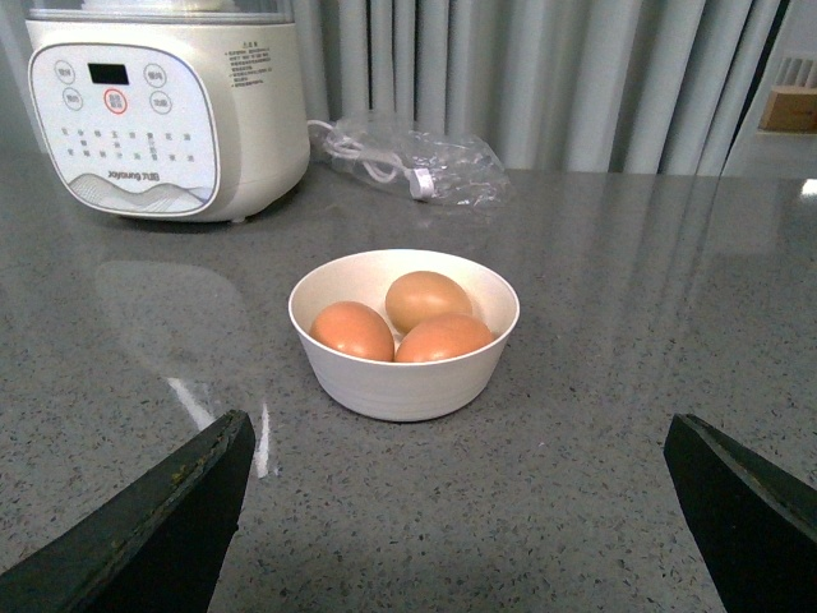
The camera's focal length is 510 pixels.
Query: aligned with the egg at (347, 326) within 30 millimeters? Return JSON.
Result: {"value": false}
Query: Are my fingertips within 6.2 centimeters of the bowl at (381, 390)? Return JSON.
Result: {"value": false}
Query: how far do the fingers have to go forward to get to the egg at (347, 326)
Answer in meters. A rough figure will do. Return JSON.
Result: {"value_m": 0.14}
